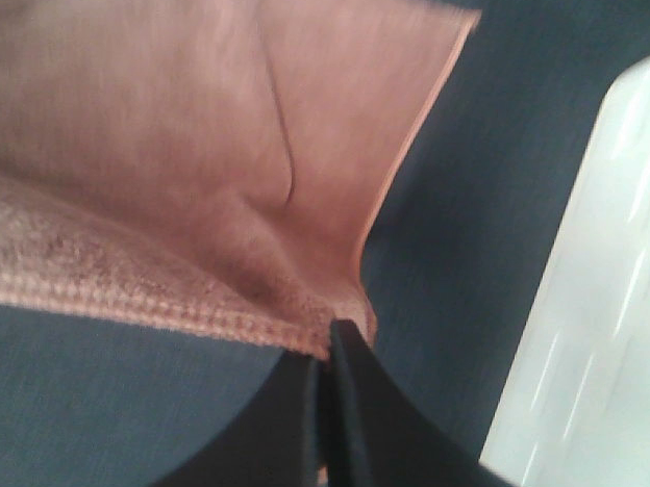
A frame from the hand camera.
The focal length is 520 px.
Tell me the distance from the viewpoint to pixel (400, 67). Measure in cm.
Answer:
about 29.9 centimeters
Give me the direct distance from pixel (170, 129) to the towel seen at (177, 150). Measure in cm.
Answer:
about 1.2 centimeters
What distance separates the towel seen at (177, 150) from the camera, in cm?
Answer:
about 28.4 centimeters
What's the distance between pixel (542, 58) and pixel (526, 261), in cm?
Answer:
about 12.4 centimeters
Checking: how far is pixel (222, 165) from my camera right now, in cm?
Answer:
about 28.7 centimeters
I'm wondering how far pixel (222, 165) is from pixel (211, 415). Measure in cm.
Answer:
about 13.8 centimeters
